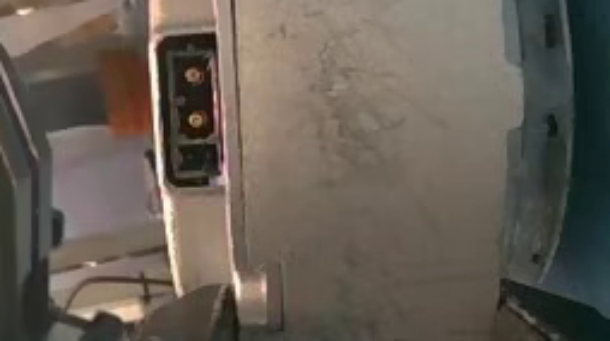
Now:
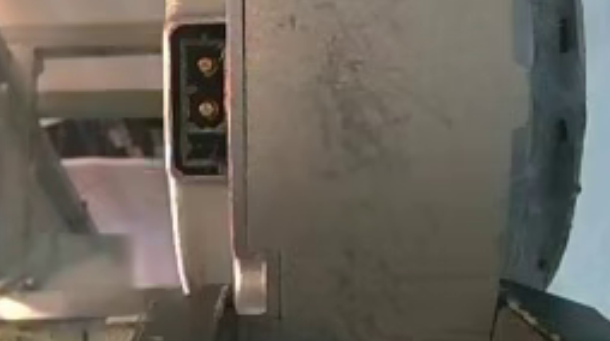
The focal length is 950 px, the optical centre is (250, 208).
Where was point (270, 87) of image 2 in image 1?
moved
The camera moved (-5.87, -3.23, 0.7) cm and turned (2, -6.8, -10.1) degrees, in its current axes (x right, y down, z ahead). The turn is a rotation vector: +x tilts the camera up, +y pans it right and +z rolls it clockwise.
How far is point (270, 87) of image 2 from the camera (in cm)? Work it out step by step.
Same point in image 1: it moved, so can't triangulate
Estimated depth ≈ 8.7 cm
